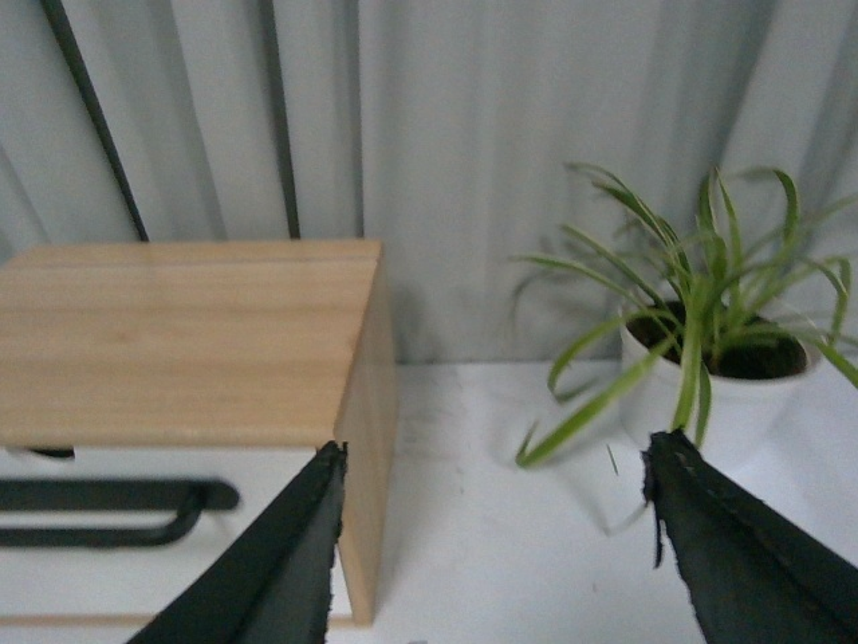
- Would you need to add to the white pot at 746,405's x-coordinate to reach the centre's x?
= no
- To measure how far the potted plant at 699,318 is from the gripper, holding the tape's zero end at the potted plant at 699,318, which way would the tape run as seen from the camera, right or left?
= left
